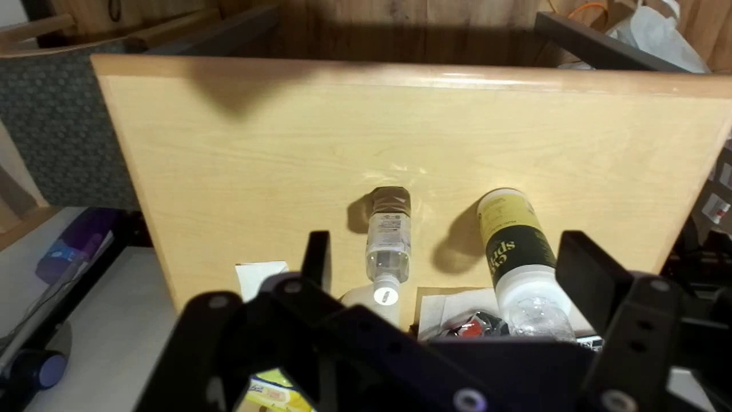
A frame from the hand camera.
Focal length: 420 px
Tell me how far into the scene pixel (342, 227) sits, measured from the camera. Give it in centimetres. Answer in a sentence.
The depth of pixel (342, 227) is 71 cm.

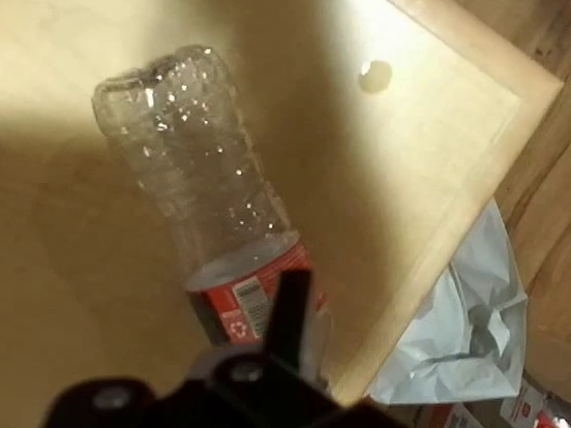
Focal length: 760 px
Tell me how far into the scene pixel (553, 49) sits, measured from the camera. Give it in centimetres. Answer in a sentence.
The depth of pixel (553, 49) is 122 cm.

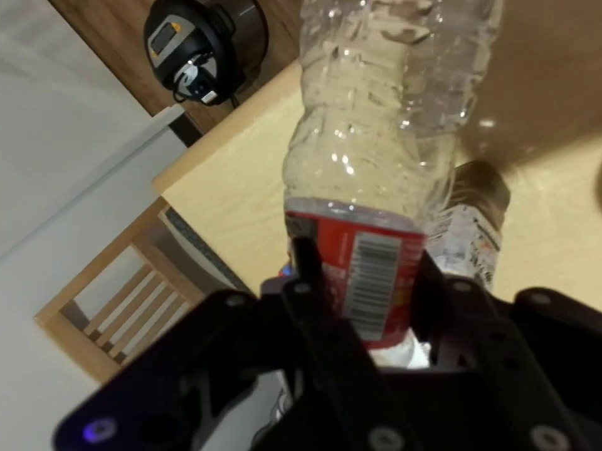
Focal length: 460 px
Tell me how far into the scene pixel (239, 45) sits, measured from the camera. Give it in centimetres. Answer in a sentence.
The depth of pixel (239, 45) is 121 cm.

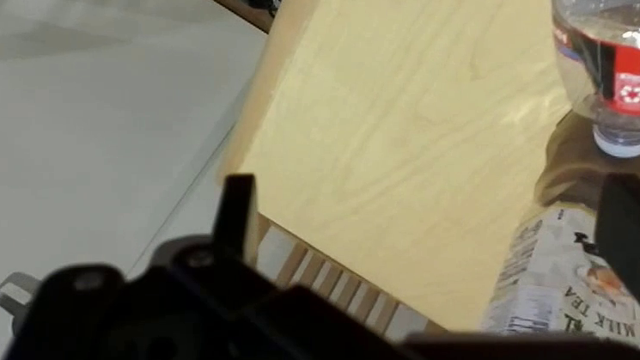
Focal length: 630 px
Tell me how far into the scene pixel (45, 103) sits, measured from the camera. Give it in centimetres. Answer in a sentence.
The depth of pixel (45, 103) is 154 cm.

